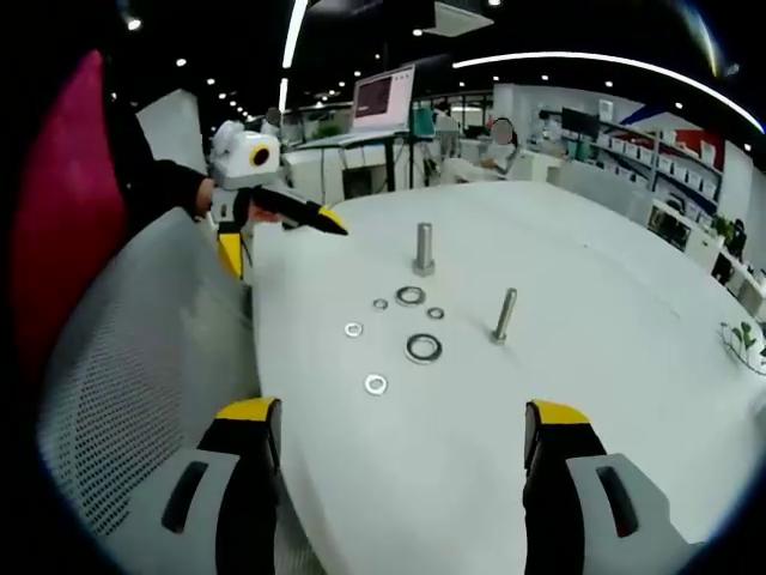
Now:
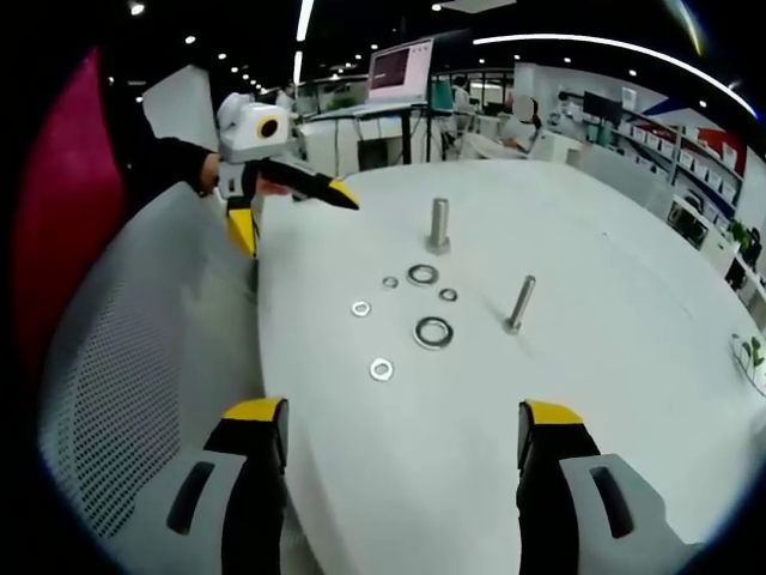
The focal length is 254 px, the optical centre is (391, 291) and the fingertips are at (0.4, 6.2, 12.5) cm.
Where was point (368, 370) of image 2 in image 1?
[363, 385]
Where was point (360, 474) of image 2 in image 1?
[359, 487]
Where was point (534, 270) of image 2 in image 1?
[516, 284]
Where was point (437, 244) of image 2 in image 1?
[423, 267]
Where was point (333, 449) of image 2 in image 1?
[331, 463]
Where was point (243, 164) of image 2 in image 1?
[236, 191]
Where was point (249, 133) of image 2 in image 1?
[242, 161]
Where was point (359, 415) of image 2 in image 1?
[355, 428]
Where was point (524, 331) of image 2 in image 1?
[510, 341]
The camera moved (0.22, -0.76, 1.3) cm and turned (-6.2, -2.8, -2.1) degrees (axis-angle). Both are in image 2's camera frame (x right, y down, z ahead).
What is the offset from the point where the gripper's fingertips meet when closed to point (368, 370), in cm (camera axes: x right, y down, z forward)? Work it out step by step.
Match in image 1: (363, 385)
Lens distortion: too large to triangulate
Depth ~ 19.8 cm
Right of the camera ~ -1.9 cm
Down from the camera ~ 6.4 cm
Offset = (right, down, depth) - fingertips = (-1.9, 6.4, 19.8) - (0.4, 6.2, 12.5) = (-2.3, 0.2, 7.3) cm
Between the fingers? no
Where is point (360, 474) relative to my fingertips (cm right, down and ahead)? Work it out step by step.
Match in image 1: (359, 487)
Lens distortion: too large to triangulate
Depth ~ 13.5 cm
Right of the camera ~ -2.0 cm
Down from the camera ~ 12.2 cm
Offset = (right, down, depth) - fingertips = (-2.0, 12.2, 13.5) - (0.4, 6.2, 12.5) = (-2.4, 6.0, 1.0) cm
Between the fingers? no
